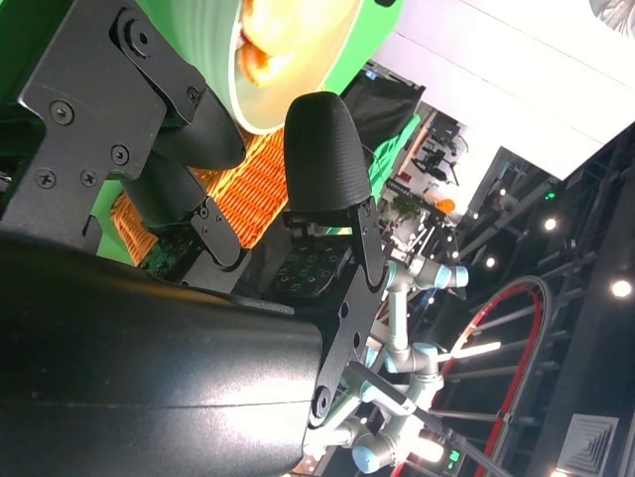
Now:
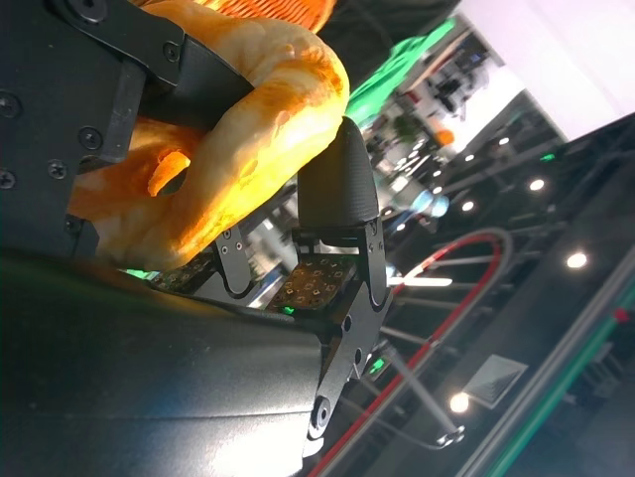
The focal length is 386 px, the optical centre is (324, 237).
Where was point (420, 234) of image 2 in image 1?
[452, 303]
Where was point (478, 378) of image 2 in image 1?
[569, 446]
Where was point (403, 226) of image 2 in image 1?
[432, 299]
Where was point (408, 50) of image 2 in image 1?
[387, 151]
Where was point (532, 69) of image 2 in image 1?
[503, 127]
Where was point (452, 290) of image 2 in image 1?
[505, 352]
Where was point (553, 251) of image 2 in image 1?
[593, 285]
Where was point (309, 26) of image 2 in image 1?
hidden
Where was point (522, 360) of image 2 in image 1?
[608, 413]
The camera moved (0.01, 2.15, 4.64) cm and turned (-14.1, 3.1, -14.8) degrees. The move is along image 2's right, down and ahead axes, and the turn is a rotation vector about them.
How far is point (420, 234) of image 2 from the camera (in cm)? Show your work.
Same point in image 1: (452, 303)
Lens distortion: small
Without the rotation = (452, 303) rotated by (14.1, -3.1, 14.8) degrees = (419, 235)
Disparity in x = 419 − 420 = -1 px, too small to triangulate
Estimated depth ≈ 618.6 cm
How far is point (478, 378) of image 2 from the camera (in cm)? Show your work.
Same point in image 1: (569, 446)
Lens distortion: small
Without the rotation = (569, 446) rotated by (14.1, -3.1, 14.8) degrees = (476, 377)
Disparity in x = 476 − 478 = -2 px, too small to triangulate
Estimated depth ≈ 344.7 cm
